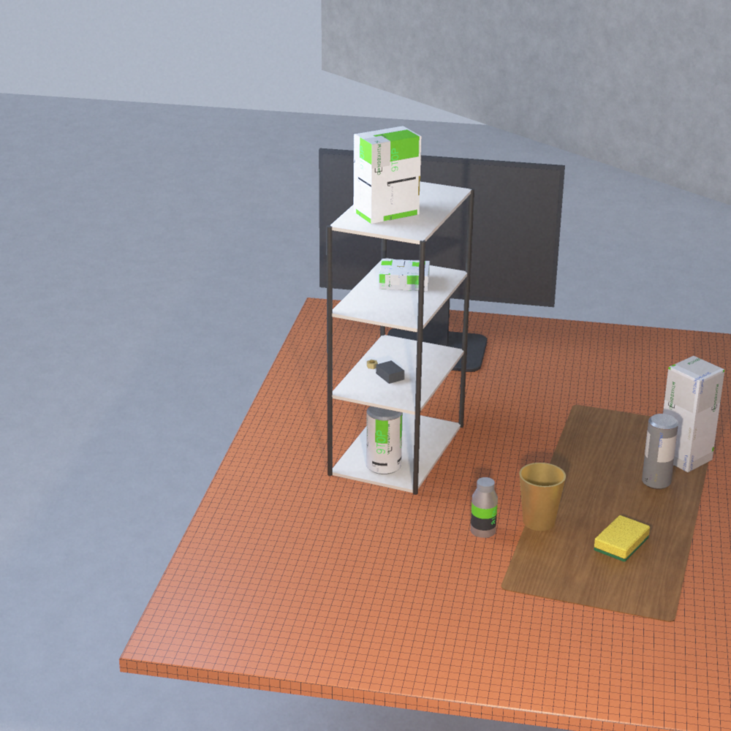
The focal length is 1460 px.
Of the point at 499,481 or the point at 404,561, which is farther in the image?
the point at 499,481

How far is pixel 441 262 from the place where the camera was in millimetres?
3060

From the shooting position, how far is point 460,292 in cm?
308.3

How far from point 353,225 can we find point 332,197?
0.566 m

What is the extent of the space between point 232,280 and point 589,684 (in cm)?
342.6

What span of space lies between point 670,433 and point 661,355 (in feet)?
1.861

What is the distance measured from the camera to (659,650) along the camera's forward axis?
7.421 ft

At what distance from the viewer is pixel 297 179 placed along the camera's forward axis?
6.372 metres

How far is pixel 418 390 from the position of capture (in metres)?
2.551

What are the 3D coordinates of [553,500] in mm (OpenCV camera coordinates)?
(325, 233, 2515)

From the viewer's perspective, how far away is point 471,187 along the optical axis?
9.750ft

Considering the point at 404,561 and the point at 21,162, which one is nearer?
the point at 404,561

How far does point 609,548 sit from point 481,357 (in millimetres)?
739

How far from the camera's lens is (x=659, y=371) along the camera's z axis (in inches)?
121.55

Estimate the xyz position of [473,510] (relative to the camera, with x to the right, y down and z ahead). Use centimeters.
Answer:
(18.7, 25.1, 251.9)

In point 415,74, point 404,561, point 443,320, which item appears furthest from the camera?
point 415,74

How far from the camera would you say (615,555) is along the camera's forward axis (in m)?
2.472
